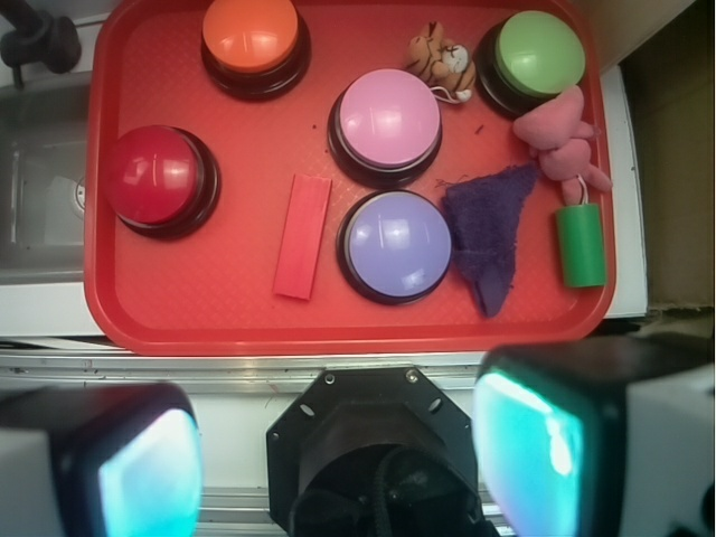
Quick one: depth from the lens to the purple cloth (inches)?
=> 10.6in
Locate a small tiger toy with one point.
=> 444,58
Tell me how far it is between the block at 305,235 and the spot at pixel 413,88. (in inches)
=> 5.1in
